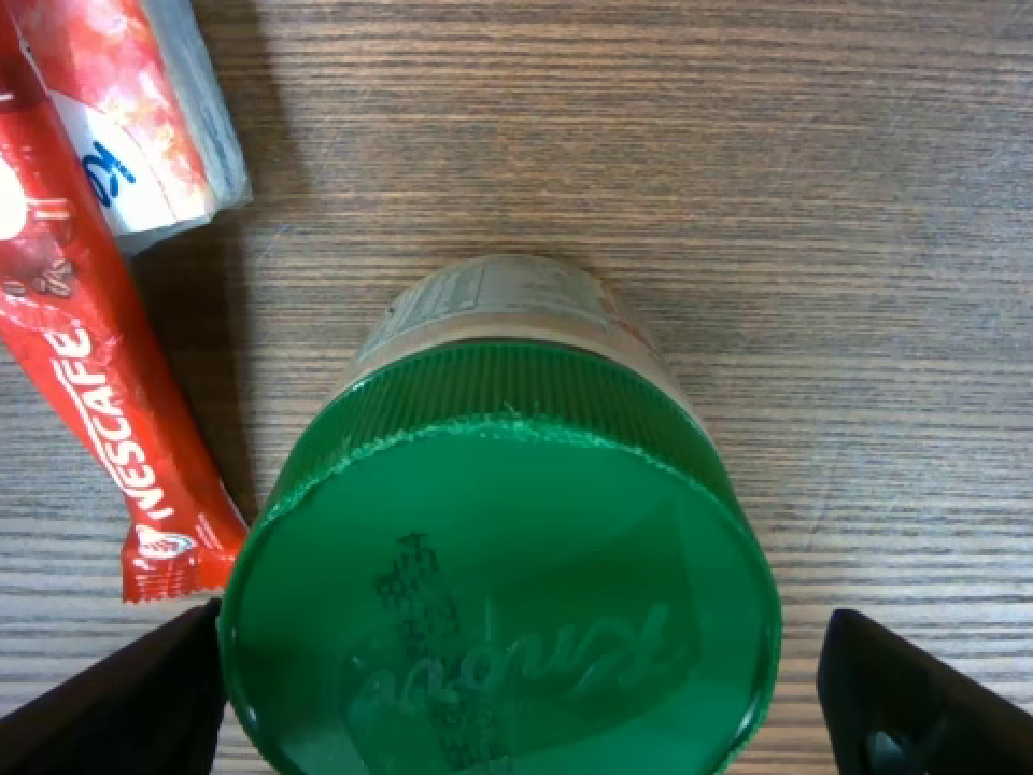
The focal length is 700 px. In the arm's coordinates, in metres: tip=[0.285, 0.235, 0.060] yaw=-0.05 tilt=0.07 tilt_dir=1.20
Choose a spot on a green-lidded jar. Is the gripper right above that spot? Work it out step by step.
Green-lidded jar: at (500, 614)
Going straight down, the gripper lands at: (523, 642)
Gap right in the picture ≈ -0.003 m
Gap up in the picture ≈ 0.014 m
Picture right, in the arm's axes = (cos(yaw), sin(yaw)) = (cos(-0.05), sin(-0.05)) = (0.999, -0.050)
Picture up, in the arm's axes = (-sin(yaw), cos(yaw)) = (0.050, 0.999)
Move = gap right * picture right + gap up * picture up = -0.003 * (0.999, -0.050) + 0.014 * (0.050, 0.999) = (-0.002, 0.014) m
Goal = tip + move = (0.285, 0.235) + (-0.002, 0.014) = (0.283, 0.249) m
Length of the move = sqrt((-0.002)^2 + 0.014^2) = 0.014 m
Lined up (within 0.02 m)? 0.014 < 0.02, so yes
